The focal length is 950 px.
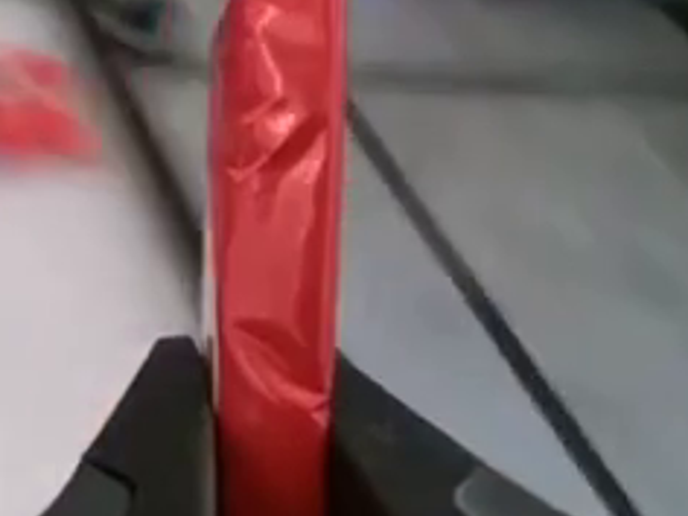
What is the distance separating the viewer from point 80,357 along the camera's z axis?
40.7 cm

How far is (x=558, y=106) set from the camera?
9.126 ft

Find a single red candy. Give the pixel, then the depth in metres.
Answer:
(278, 272), 0.083 metres

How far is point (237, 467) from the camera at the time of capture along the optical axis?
81 millimetres

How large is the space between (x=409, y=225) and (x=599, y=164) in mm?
798

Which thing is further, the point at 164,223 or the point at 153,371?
the point at 164,223

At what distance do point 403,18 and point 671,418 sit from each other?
129.9 cm

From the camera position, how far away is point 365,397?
9.3 cm

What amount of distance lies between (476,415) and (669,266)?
2.982 ft

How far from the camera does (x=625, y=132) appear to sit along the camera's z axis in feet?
9.354

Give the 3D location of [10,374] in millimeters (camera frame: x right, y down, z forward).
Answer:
(-141, 50, 384)

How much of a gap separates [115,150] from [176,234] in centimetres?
6.4

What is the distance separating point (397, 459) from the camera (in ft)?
0.262

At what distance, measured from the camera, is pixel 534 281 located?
2.152 metres

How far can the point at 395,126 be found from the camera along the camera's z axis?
2.319m

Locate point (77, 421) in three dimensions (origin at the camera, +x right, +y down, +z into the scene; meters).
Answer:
(-0.112, 0.069, 0.386)

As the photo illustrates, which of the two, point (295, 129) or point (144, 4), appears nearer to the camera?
point (295, 129)
